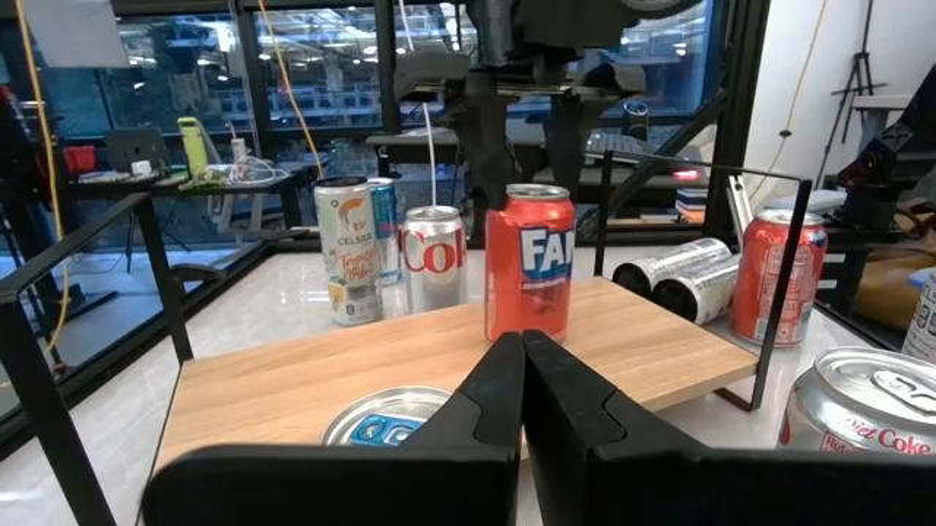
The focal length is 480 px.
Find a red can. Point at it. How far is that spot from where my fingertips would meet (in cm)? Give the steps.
Where the fingertips would meet: pixel (516, 350), depth ≈ 11.0 cm
Red can: pixel (528, 263), depth ≈ 33.6 cm
Ahead = object depth - fingertip depth = 33.6 - 11.0 = 22.6 cm
Right of the fingertips ≈ 3.0 cm
Down from the fingertips ≈ -2.2 cm
Total distance = sqrt(ahead^2 + right^2 + down^2) = sqrt(22.6^2 + 3.0^2 + (-2.2)^2) = 22.9 cm
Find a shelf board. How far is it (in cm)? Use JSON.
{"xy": [614, 344], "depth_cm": 38.2}
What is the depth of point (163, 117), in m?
3.277
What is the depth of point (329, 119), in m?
3.296
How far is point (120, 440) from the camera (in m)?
0.353
